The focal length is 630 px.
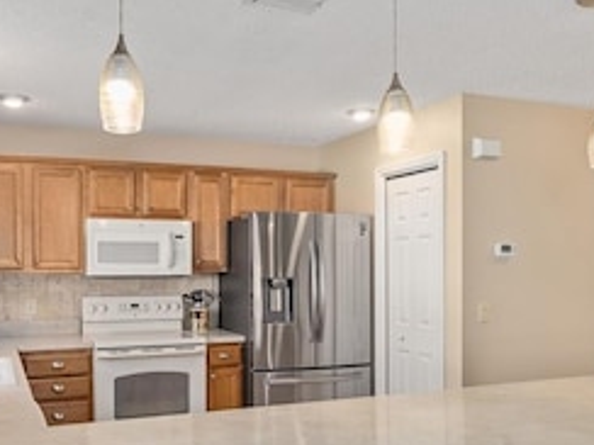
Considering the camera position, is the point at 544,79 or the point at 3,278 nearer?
the point at 544,79

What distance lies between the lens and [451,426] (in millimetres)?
1782

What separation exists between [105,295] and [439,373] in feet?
8.19

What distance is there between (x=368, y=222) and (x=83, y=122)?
2148 millimetres

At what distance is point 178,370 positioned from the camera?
4116mm

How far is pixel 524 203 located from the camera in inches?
159

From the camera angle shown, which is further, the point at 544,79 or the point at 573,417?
the point at 544,79

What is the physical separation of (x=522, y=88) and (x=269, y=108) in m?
1.49

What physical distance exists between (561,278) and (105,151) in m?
3.29

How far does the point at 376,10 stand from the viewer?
2632 mm

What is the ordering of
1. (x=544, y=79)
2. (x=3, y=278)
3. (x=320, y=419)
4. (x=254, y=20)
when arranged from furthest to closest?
(x=3, y=278)
(x=544, y=79)
(x=254, y=20)
(x=320, y=419)

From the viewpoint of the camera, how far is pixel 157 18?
2620 mm

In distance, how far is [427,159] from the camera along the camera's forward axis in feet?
13.4

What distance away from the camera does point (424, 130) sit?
164 inches

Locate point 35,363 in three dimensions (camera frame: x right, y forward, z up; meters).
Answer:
(-1.68, 3.80, -0.91)

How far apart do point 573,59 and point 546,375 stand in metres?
1.90

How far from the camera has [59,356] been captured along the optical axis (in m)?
3.85

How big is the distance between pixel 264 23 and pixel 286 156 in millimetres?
2681

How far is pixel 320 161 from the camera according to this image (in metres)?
5.48

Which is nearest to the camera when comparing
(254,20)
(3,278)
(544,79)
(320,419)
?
(320,419)

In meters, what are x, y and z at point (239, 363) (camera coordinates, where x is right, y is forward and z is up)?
(-0.43, 4.42, -1.03)

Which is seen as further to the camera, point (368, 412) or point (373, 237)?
point (373, 237)

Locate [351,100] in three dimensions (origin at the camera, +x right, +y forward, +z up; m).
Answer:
(0.31, 4.01, 0.73)
